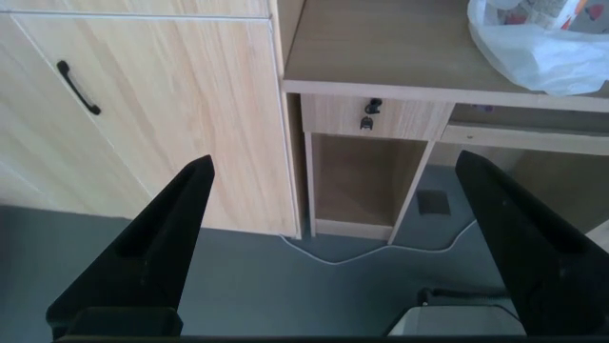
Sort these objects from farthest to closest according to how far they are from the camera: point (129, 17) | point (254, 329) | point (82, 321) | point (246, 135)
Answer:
point (254, 329) → point (246, 135) → point (129, 17) → point (82, 321)

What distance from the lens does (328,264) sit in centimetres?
112.4

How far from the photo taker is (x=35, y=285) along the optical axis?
113.3 centimetres

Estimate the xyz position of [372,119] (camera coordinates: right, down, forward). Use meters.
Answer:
(0.141, -0.124, 0.638)

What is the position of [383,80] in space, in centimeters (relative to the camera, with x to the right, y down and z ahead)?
(14.6, -18.2, 56.7)

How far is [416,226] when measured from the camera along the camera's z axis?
1189 millimetres

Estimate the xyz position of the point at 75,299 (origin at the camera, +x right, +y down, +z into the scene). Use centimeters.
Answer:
(-5.2, 2.7, 7.2)

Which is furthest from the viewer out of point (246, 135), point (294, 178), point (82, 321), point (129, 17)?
point (294, 178)

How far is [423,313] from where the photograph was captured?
2.529ft

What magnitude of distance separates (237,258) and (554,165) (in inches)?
44.64

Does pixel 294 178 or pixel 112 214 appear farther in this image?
pixel 112 214

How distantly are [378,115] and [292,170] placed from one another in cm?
26.4

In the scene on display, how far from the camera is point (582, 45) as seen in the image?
1.563 feet

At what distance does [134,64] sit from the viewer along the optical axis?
0.59 meters

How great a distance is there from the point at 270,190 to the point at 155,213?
787mm

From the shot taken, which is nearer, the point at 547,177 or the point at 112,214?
the point at 547,177

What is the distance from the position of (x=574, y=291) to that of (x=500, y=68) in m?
0.61

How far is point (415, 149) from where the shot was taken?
32.33 inches

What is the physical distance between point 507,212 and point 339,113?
0.56 meters

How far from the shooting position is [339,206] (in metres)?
1.10

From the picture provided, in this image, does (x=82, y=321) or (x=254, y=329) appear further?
(x=254, y=329)

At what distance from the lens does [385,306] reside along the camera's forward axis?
3.382 feet

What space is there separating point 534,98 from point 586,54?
3.40 inches
